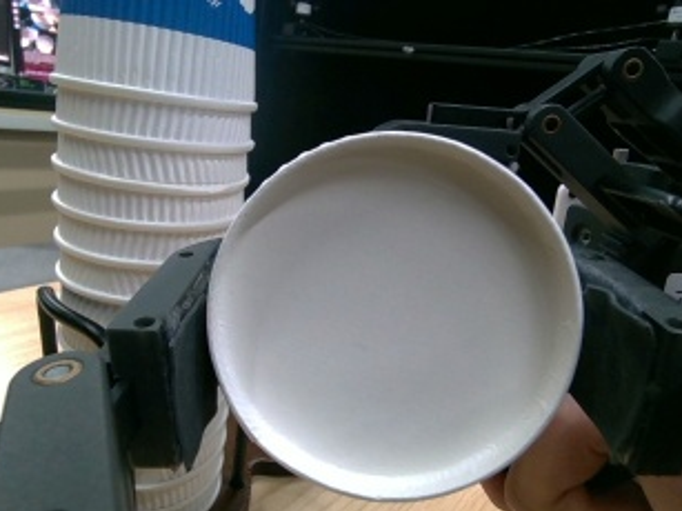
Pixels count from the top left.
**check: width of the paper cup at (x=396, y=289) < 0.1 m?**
Yes

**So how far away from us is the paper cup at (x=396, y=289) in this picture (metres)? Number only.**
0.089

